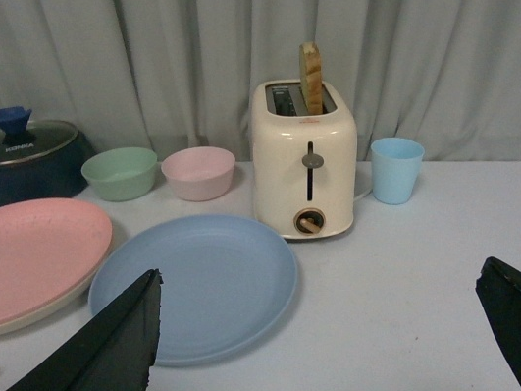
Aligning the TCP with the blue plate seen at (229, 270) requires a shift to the left.
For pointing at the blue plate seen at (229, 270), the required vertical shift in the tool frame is down.
